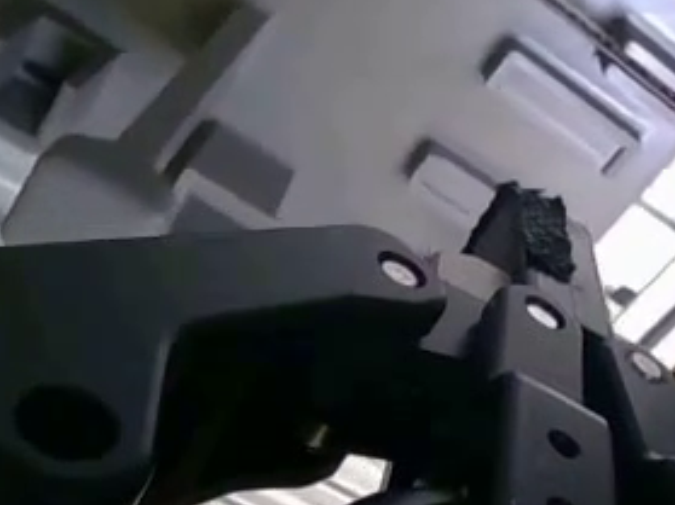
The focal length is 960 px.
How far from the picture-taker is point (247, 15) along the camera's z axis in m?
0.324

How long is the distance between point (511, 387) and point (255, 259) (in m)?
0.029

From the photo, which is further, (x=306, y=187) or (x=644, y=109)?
(x=306, y=187)

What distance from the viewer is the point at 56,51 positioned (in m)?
0.339

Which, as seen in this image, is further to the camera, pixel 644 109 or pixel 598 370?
pixel 644 109

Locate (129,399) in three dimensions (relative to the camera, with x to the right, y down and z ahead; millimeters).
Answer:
(-16, 11, 76)

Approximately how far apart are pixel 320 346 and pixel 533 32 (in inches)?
9.44

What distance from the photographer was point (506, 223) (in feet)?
0.488

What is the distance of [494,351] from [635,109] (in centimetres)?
24.2

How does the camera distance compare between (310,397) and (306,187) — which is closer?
(310,397)

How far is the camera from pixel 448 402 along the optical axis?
107mm

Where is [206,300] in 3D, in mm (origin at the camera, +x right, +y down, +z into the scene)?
(-12, 5, 91)

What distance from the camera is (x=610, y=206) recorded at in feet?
1.129

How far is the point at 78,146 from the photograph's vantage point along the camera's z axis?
22.2 centimetres

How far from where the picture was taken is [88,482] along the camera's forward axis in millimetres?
68

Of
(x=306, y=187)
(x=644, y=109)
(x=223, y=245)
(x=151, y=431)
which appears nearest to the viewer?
(x=151, y=431)

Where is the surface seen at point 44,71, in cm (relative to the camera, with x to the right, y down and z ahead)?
(-9.5, -6.0, 34.0)

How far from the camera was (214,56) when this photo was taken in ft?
0.955

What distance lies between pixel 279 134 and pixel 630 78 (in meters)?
0.126

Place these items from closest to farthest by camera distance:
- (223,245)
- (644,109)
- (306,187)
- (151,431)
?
(151,431) < (223,245) < (644,109) < (306,187)

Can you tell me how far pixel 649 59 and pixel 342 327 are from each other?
0.247m

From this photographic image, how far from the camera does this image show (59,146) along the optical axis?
218mm

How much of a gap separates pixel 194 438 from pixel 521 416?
0.109ft
